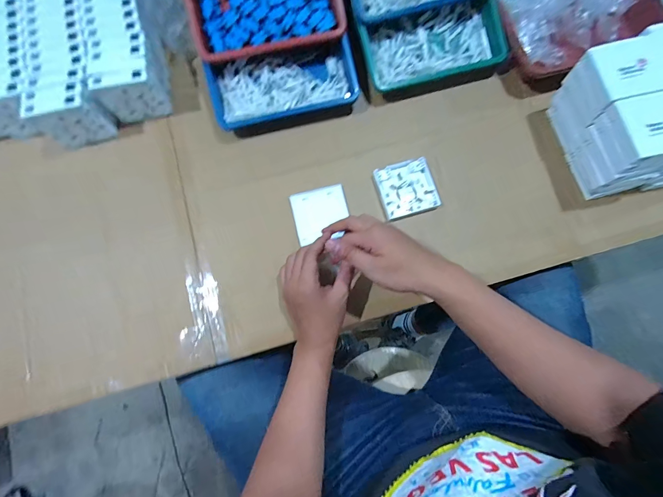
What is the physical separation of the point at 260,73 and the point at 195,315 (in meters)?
0.414

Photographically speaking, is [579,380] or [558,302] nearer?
[579,380]

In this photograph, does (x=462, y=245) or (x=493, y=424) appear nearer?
(x=493, y=424)

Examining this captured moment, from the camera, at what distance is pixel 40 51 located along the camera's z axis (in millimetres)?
483

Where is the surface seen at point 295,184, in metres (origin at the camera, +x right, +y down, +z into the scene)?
(-0.071, -0.125, 0.628)

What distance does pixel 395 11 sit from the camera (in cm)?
53.0

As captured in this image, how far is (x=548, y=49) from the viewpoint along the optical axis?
0.553 meters

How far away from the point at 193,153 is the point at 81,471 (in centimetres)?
124.0

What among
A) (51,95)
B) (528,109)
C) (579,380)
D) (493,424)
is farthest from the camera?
(528,109)

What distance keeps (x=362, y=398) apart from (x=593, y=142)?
50.0 cm

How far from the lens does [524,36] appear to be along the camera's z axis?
53.8 cm

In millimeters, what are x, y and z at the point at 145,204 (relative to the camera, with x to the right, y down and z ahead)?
(-320, -76, 548)

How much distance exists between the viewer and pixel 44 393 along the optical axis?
47.8 cm

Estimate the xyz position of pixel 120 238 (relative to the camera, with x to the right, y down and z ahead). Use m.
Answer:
(-0.364, -0.018, 0.551)

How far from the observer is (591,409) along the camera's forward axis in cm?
32.9

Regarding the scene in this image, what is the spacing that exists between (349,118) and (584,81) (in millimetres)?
355

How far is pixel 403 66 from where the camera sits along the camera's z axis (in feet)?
1.780

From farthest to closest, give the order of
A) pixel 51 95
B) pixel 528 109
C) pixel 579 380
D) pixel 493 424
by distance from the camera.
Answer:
1. pixel 528 109
2. pixel 51 95
3. pixel 493 424
4. pixel 579 380

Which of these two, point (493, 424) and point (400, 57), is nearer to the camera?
point (493, 424)

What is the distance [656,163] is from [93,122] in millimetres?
820

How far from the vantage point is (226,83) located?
53.3 cm

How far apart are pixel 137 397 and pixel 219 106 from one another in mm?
1100

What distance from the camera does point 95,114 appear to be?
49.6cm
